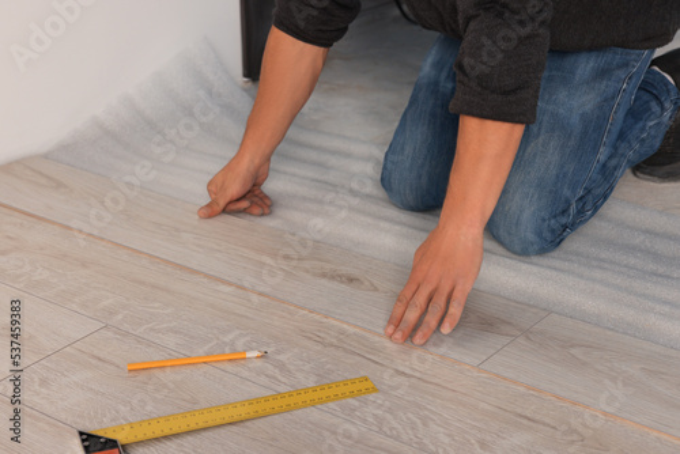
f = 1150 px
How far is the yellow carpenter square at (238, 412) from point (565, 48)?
Around 619 mm, point to point.

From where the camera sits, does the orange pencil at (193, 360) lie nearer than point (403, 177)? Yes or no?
Yes

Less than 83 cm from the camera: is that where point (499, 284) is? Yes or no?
No

